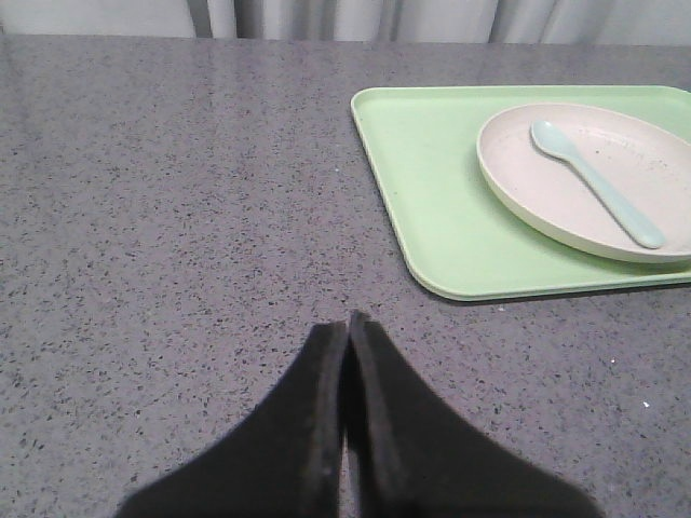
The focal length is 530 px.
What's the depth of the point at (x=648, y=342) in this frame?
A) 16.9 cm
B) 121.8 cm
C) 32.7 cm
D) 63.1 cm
C) 32.7 cm
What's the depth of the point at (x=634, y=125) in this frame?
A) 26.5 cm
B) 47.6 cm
B) 47.6 cm
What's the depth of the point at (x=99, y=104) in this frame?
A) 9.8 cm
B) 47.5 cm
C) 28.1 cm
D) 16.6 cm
B) 47.5 cm
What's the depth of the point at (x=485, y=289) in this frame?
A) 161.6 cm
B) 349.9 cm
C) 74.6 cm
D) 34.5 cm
D) 34.5 cm
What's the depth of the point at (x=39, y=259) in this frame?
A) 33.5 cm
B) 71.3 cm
A) 33.5 cm
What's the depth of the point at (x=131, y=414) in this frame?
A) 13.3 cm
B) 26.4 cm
B) 26.4 cm
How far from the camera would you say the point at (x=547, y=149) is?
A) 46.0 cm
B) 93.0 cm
A) 46.0 cm
